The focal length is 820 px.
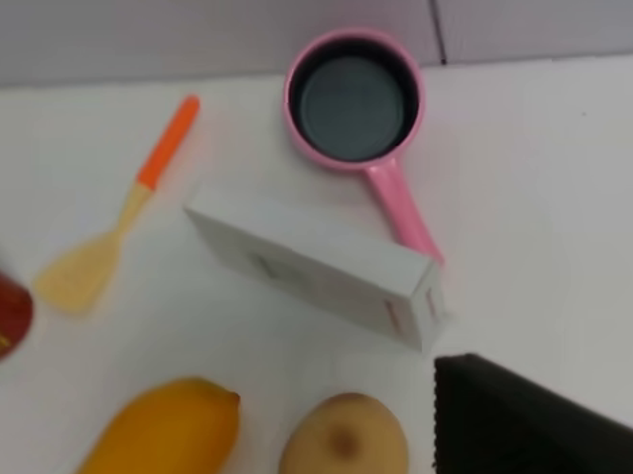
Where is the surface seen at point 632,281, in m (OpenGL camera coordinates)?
(0.180, -0.025, -0.480)

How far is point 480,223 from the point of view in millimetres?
523

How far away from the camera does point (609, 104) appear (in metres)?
0.539

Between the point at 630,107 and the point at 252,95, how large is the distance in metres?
0.257

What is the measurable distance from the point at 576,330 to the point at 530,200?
0.295 feet

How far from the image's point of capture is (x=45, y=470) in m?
0.503

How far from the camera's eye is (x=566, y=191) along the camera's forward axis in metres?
0.518

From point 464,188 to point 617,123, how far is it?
0.338ft

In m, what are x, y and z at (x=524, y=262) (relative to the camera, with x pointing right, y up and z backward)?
(0.125, -0.015, -0.502)

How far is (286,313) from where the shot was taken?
521 millimetres

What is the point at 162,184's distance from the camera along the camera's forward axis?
1.944ft

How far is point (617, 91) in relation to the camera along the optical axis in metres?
0.542

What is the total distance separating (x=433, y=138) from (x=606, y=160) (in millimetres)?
112

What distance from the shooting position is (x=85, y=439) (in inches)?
20.01

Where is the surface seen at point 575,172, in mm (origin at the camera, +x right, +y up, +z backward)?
(162, 41, -522)

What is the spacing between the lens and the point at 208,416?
410 mm

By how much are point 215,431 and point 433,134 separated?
26.3cm

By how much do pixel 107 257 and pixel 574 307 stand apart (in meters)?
0.304
